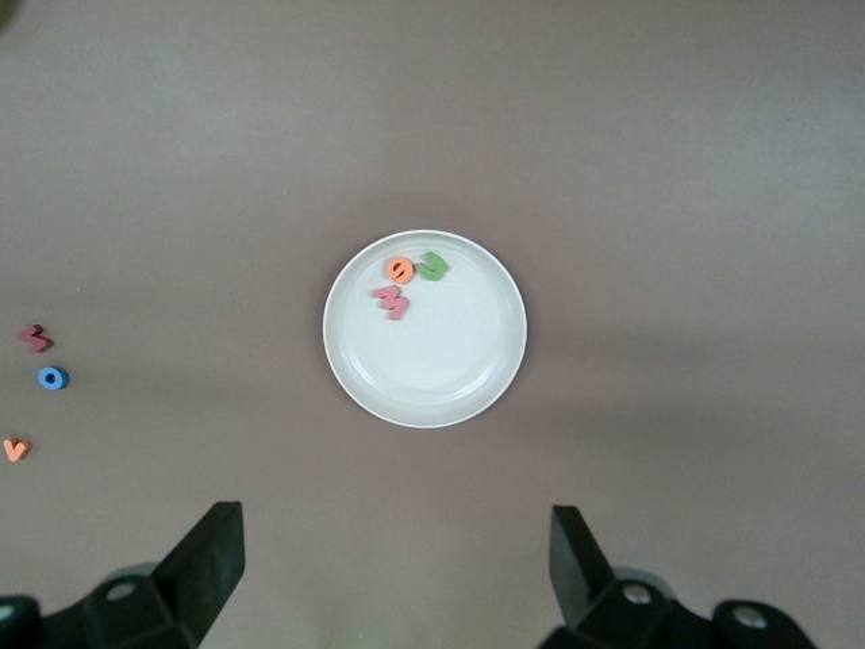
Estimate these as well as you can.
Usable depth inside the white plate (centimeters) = 1.8 centimeters
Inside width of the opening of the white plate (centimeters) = 18.8 centimeters
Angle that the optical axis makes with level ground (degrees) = 77°
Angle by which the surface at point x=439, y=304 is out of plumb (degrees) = 88°
